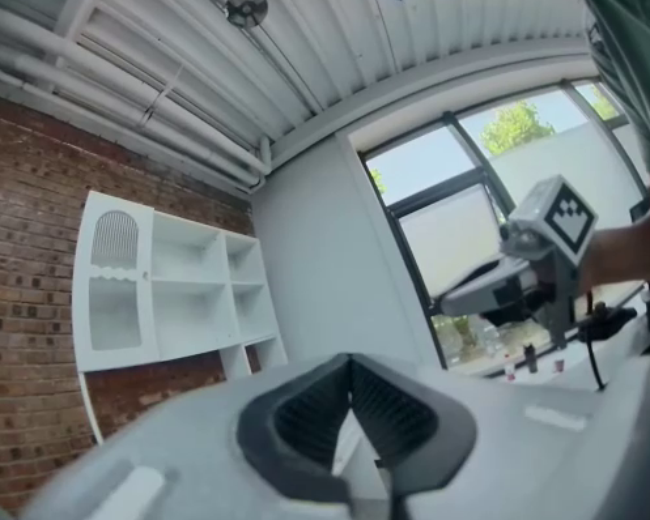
(1) In this picture, how far from the camera is pixel [254, 183], in feet? Reply in plain English.
Solution: By my estimate, pixel [254, 183] is 5.4ft from the camera.
(2) Under 7ft from the camera, pixel [399, 136]? Yes or no?
Solution: yes
(3) Is pixel [178, 329] out past 6.2ft from the camera? Yes or no?
Solution: no
(4) From where the camera stands, is pixel [495, 109] or pixel [433, 350] closer? Reply in plain English.
Solution: Of pixel [495, 109] and pixel [433, 350], the shallower in depth is pixel [433, 350].
(5) Pixel [362, 115] is how far from the camera, in feet? Reply in plain English.
Solution: In camera coordinates, pixel [362, 115] has a depth of 4.8ft.
(6) What's the camera depth reading for pixel [491, 200], in feet? Reply in plain English.
Solution: Looking through the camera, pixel [491, 200] is about 4.2ft away.
